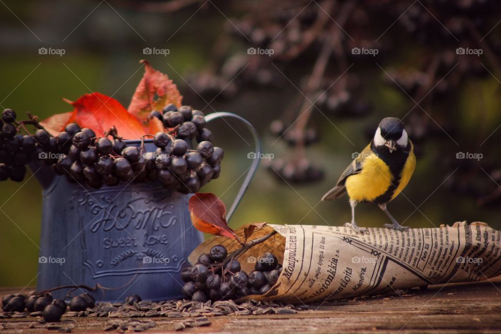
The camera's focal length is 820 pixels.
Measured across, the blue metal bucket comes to 14.2 cm.
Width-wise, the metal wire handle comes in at 4.6 cm.
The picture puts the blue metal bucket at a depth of 56.6 cm.
